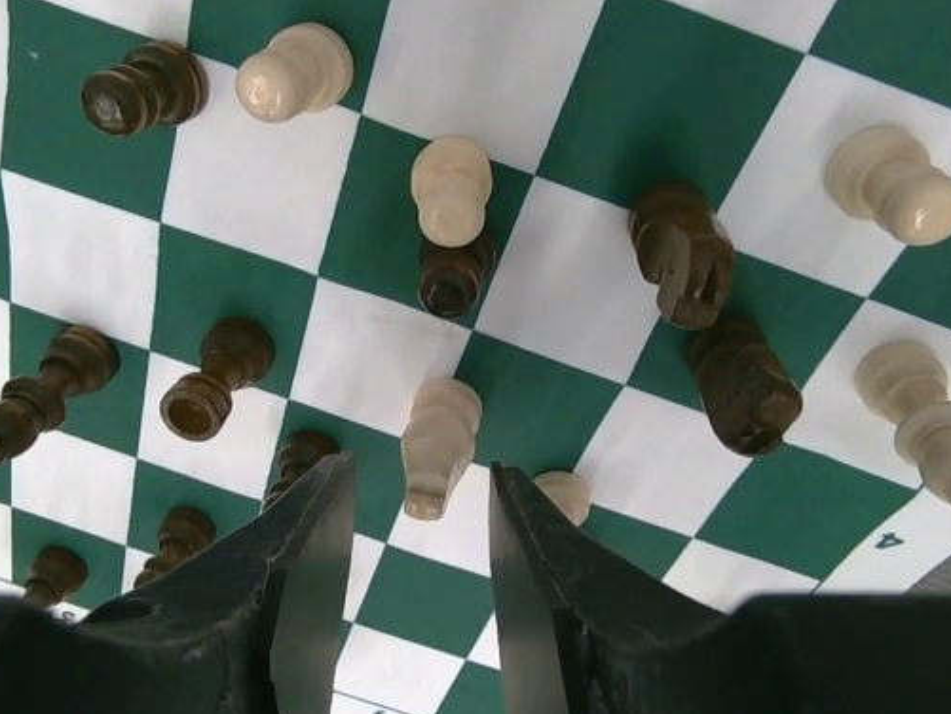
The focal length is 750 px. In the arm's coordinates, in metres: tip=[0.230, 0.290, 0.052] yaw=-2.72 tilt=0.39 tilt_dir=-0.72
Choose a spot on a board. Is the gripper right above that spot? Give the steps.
Board: pixel (657, 88)
Where the gripper would land: (418, 477)
Error right in the image ≈ 0.039 m
Error up in the image ≈ 0.071 m
Image right, in the arm's axes = (cos(yaw), sin(yaw)) = (cos(-2.72), sin(-2.72)) = (-0.912, -0.409)
Image up, in the arm's axes = (-sin(yaw), cos(yaw)) = (0.409, -0.912)
Move = error right * image right + error up * image up = 0.039 * (-0.912, -0.409) + 0.071 * (0.409, -0.912) = (-0.007, -0.081) m
New position = tip + move = (0.230, 0.290) + (-0.007, -0.081) = (0.223, 0.209) m
Distance to move = sqrt((-0.007)^2 + (-0.081)^2) = 0.081 m
Lined up (within 0.02 m)? 0.081 >= 0.02, so no
